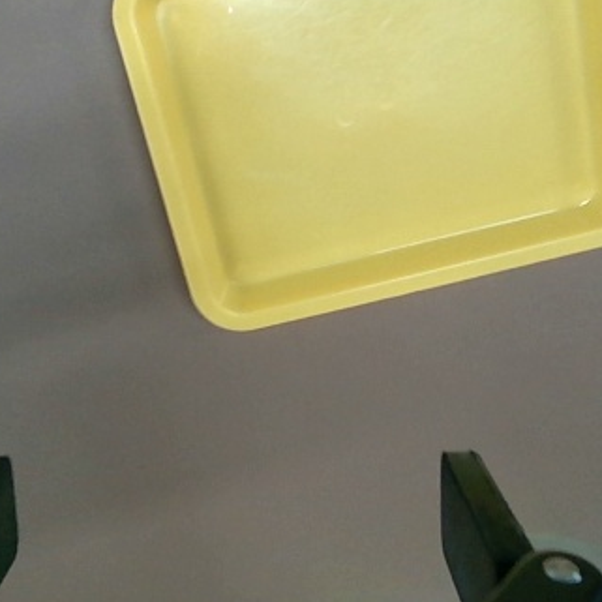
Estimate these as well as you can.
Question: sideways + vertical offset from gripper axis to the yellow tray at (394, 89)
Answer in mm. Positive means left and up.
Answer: (-97, 99)

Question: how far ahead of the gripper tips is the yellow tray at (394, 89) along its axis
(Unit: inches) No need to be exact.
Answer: 14

